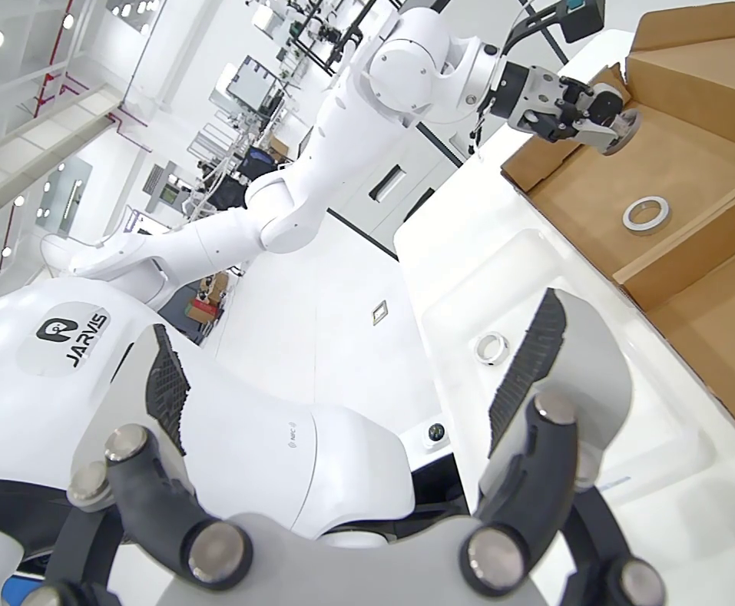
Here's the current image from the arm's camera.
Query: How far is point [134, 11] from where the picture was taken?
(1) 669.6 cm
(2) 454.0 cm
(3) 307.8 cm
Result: (2) 454.0 cm
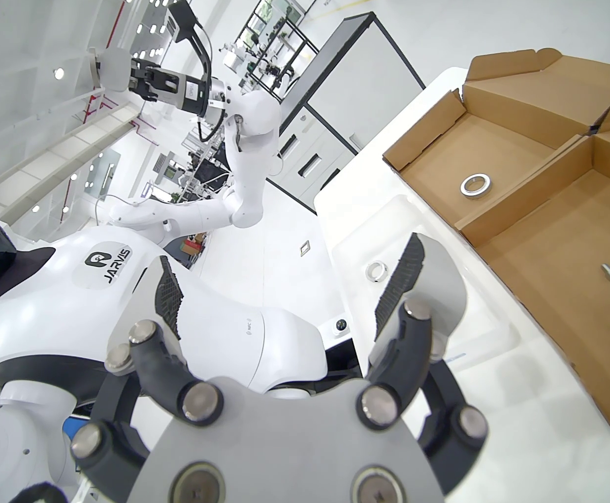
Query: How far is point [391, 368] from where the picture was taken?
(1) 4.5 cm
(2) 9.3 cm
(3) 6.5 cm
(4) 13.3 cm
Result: (3) 6.5 cm
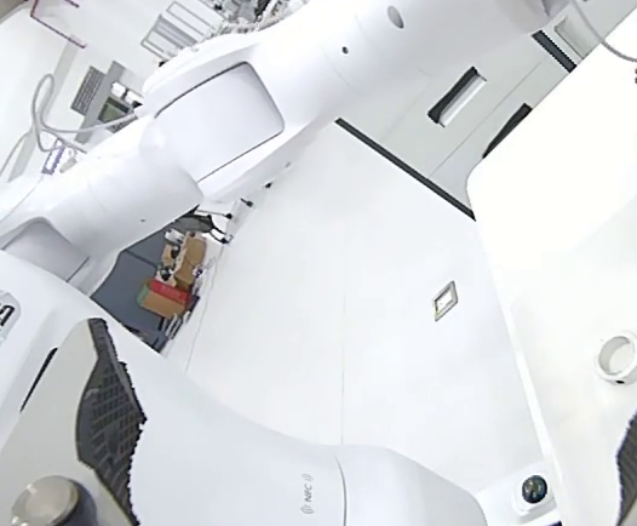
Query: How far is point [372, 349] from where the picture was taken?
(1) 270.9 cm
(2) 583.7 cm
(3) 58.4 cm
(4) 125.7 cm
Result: (1) 270.9 cm
